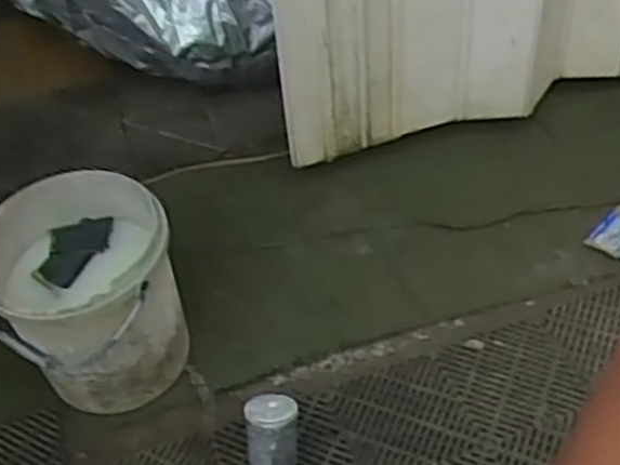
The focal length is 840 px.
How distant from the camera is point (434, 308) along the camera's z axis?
158.4 centimetres

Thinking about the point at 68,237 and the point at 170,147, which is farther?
the point at 170,147

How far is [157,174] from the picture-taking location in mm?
1790

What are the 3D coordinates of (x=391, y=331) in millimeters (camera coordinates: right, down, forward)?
(147, 180, 1518)

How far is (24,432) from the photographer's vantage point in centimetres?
135.5

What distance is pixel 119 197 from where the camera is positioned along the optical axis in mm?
1369

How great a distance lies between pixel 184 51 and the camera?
5.627 ft

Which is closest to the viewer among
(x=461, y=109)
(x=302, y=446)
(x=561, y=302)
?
(x=302, y=446)

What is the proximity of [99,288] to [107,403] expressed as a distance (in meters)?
0.198

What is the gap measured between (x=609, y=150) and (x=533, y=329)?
47.7 cm

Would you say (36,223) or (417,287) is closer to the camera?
(36,223)

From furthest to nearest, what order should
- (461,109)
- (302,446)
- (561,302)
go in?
(461,109), (561,302), (302,446)

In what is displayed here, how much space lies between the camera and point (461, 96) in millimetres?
1714

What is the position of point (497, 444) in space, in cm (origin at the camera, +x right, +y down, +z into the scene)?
(29.1, 33.0, 129.9)

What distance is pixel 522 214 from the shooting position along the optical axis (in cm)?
164.0

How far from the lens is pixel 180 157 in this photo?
5.998 ft

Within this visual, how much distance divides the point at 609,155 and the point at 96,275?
1.030 meters

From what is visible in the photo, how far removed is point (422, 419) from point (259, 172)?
25.22 inches

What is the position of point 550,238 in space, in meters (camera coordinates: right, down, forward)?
(0.464, 0.011, 1.614)

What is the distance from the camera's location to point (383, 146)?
5.660 feet

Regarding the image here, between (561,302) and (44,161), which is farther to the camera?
(44,161)

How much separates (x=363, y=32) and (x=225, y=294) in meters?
0.553

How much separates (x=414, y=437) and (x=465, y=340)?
205 mm
